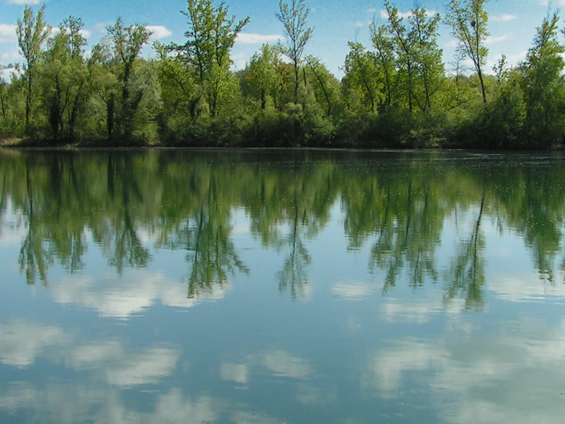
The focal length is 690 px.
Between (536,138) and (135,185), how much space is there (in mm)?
45191

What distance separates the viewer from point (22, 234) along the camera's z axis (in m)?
16.3

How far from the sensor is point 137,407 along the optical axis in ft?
20.6

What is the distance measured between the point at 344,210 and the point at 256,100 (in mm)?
59176

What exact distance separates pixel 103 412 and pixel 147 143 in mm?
69486

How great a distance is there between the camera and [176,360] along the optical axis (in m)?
7.47

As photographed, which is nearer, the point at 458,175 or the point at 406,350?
the point at 406,350

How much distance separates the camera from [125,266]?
41.0ft

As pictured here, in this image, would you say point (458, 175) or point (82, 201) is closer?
point (82, 201)

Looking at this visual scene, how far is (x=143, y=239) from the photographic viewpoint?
15.2 meters

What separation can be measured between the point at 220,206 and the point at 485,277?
1080cm

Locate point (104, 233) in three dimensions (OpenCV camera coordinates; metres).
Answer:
(-4.09, 0.49, 16.11)

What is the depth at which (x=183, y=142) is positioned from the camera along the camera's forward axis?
75038 mm

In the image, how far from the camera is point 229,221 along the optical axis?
1795cm

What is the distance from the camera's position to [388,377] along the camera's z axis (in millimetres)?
6943

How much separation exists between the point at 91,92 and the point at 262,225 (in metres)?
60.4

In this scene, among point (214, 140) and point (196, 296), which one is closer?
point (196, 296)

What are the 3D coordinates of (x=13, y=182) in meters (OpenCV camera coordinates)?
(-11.24, -1.25, 29.37)

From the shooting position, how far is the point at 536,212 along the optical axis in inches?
763

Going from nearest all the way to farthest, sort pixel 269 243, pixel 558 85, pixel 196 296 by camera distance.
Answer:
pixel 196 296, pixel 269 243, pixel 558 85

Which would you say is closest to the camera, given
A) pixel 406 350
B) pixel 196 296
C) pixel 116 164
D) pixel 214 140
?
pixel 406 350

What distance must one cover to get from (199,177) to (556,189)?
1527 cm

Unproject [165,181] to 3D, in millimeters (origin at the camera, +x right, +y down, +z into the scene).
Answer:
(-4989, -1302, 29714)
